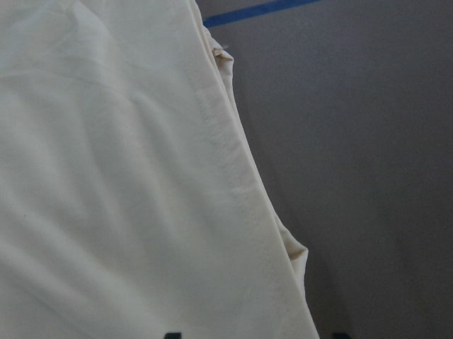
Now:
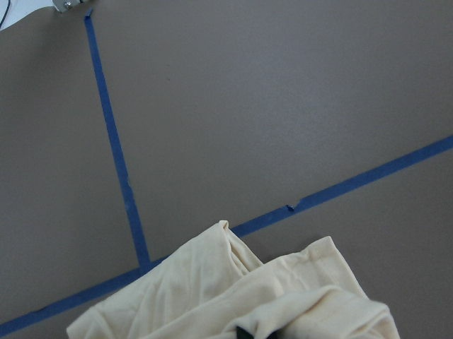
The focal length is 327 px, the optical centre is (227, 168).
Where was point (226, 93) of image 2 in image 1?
out of view
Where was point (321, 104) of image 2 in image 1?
out of view
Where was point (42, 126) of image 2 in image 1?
out of view
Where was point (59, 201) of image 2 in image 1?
out of view
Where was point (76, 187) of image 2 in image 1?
out of view
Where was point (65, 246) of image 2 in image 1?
out of view
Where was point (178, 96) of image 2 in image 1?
out of view
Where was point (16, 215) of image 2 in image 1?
out of view
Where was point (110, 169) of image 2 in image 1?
out of view
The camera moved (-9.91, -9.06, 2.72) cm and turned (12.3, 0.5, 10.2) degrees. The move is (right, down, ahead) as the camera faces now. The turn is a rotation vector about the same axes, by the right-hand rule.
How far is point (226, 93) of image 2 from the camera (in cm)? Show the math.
In image 1: out of view, so can't triangulate
Estimated depth ≈ 32.2 cm
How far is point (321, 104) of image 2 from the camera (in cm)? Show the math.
In image 1: out of view, so can't triangulate
Estimated depth ≈ 29.6 cm
